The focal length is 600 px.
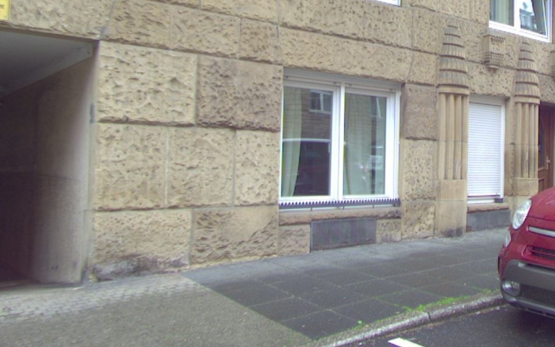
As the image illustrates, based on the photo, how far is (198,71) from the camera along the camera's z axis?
264 inches

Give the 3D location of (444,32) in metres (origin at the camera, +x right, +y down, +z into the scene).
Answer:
(2.48, -2.02, 8.60)

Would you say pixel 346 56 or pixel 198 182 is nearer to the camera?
pixel 198 182

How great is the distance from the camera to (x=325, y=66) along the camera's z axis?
24.7 ft

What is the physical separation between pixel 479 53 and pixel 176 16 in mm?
4910

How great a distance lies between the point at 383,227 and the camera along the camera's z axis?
8122mm

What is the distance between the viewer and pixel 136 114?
635 cm

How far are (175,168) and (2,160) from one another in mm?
5416

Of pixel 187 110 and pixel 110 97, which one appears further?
pixel 187 110

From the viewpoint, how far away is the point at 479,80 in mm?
9053

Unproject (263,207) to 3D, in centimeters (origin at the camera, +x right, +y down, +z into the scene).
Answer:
(-14, 38, 718)

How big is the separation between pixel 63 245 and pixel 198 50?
2586mm

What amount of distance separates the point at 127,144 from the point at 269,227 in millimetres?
1884

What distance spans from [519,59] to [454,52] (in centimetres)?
178

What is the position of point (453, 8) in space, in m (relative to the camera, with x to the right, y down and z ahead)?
(2.67, -2.40, 8.71)

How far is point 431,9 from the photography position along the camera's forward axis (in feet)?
27.7

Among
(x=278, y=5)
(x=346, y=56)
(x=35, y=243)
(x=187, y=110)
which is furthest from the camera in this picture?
(x=35, y=243)

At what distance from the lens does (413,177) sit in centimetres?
834

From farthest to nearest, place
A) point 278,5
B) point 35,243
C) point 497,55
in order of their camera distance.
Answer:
1. point 497,55
2. point 35,243
3. point 278,5

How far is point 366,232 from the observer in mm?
8089

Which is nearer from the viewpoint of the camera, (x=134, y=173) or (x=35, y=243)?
(x=134, y=173)

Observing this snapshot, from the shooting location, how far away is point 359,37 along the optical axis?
25.6ft

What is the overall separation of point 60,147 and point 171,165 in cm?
167
